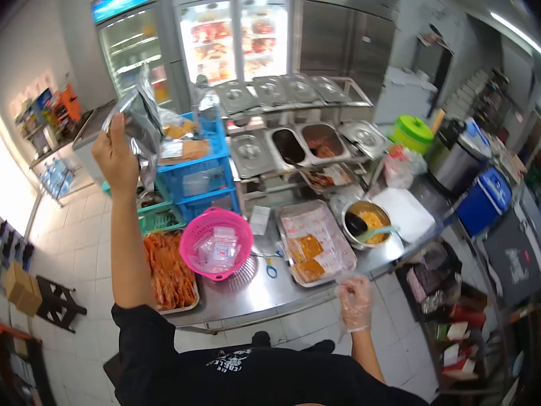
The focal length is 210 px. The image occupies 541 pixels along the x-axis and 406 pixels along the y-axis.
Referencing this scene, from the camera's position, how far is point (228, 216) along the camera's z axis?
0.64 m

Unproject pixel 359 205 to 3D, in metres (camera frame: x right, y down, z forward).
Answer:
(0.321, 0.008, 0.702)

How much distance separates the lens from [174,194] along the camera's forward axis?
613 mm

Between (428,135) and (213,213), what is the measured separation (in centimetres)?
106.2

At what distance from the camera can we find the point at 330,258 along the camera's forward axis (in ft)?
2.23

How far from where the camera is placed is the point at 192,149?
54.1 centimetres

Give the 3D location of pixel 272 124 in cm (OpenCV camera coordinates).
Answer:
(0.9, -28.3, 71.7)

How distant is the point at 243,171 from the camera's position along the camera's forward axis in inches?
23.47

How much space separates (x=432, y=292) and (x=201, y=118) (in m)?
1.87

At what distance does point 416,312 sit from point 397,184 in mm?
1160

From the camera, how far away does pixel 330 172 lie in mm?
848

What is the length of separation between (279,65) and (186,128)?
6.165 feet

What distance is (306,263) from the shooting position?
0.66 m

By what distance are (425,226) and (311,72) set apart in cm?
182.9

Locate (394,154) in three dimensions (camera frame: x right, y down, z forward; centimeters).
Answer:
(56.5, -21.9, 80.6)

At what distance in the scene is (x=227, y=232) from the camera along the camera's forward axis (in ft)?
2.33

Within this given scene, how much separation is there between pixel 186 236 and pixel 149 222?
27.7cm

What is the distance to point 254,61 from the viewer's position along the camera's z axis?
1.77 meters
